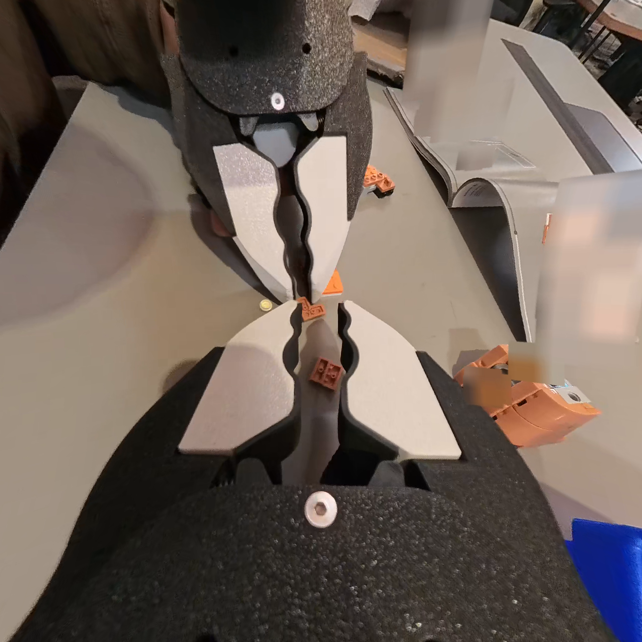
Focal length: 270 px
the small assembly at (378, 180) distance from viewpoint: 24 cm
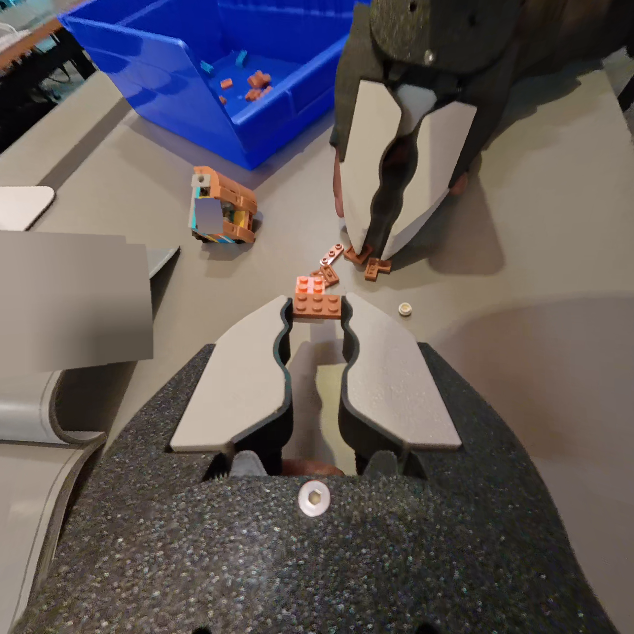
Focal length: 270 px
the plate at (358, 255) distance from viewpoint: 20 cm
